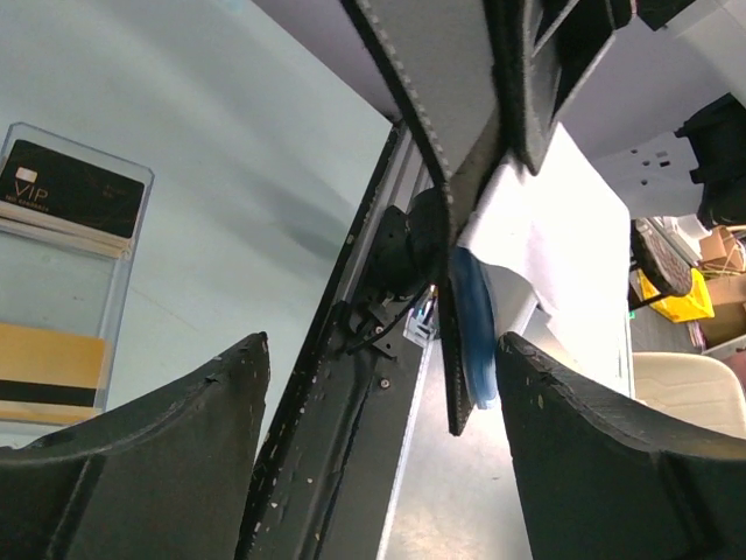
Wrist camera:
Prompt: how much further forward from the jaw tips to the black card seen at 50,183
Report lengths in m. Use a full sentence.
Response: Looking down the gripper's axis, the fingertips are behind the black card seen at 50,183 by 0.198 m.

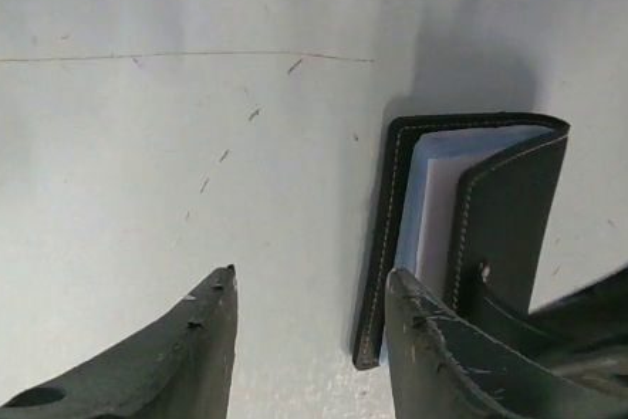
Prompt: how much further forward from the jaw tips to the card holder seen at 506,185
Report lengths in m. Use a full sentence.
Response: Looking down the gripper's axis, the fingertips are behind the card holder seen at 506,185 by 0.069 m.

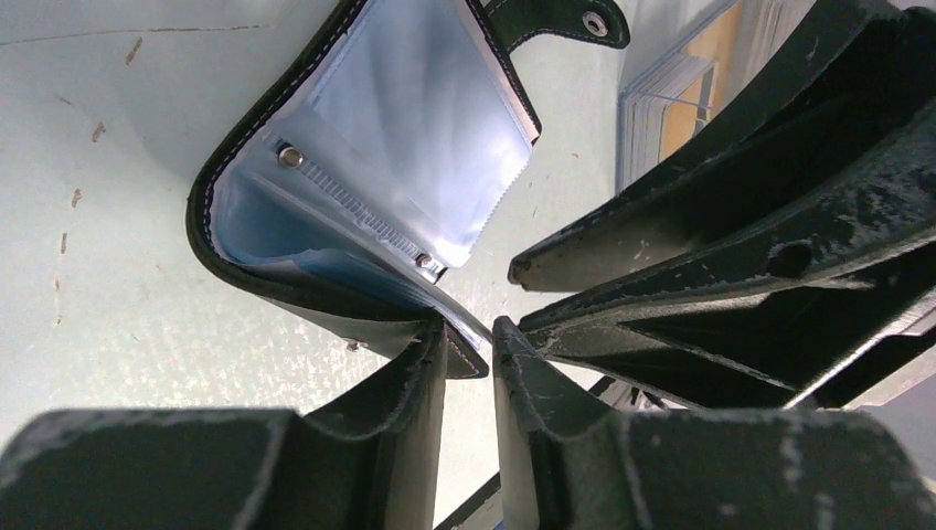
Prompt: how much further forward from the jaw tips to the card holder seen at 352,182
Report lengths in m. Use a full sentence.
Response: Looking down the gripper's axis, the fingertips are behind the card holder seen at 352,182 by 0.033 m.

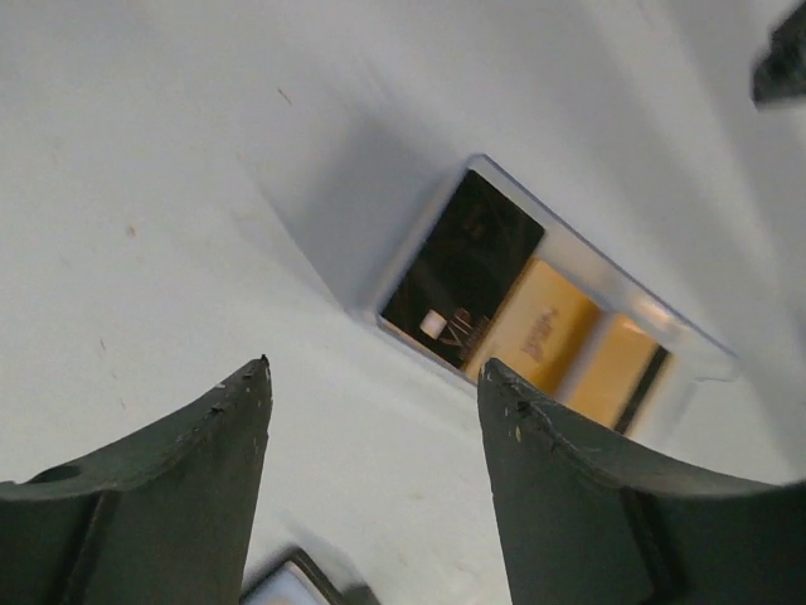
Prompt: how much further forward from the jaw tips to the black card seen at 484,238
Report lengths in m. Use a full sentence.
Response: Looking down the gripper's axis, the fingertips are behind the black card seen at 484,238 by 0.116 m.

